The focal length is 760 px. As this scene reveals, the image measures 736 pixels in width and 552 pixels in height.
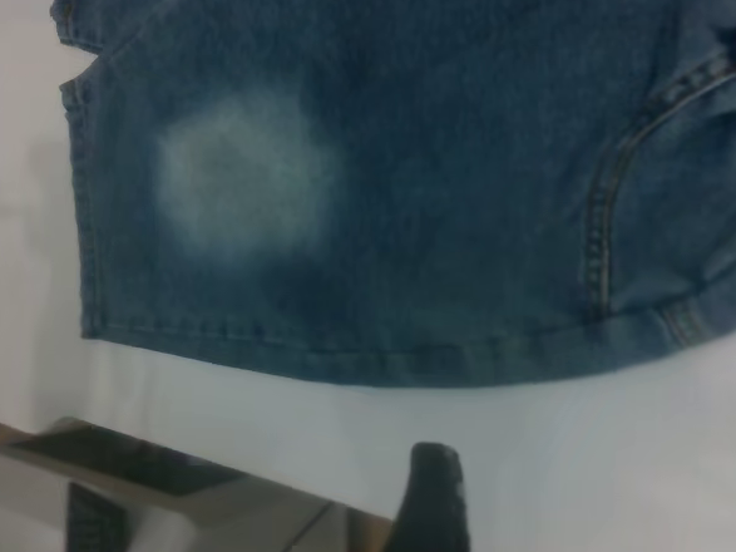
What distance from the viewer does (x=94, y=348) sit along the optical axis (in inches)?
21.80

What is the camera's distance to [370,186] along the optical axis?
0.388 m

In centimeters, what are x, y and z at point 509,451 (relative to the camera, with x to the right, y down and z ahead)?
(6.7, 8.3, 35.9)

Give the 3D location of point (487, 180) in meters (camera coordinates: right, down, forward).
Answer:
(0.054, -0.043, 0.346)

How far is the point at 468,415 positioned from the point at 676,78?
0.579ft

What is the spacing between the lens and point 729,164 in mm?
284

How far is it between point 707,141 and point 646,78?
0.034 meters

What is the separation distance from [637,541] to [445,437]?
29.0 cm

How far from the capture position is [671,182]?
29.7cm

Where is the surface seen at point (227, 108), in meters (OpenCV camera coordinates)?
(-0.083, -0.099, 0.452)

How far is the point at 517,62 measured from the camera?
0.331 m

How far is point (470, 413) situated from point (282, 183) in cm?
16.5

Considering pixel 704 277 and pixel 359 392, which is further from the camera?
pixel 359 392

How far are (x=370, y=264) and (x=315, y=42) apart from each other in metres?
0.121

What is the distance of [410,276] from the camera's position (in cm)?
37.5

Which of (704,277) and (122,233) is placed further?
(122,233)

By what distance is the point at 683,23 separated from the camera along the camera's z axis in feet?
0.946

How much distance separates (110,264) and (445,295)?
0.904 ft

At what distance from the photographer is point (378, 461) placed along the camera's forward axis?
15.96 inches

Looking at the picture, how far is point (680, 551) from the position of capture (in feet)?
0.395

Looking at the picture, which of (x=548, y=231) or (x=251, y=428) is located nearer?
(x=548, y=231)
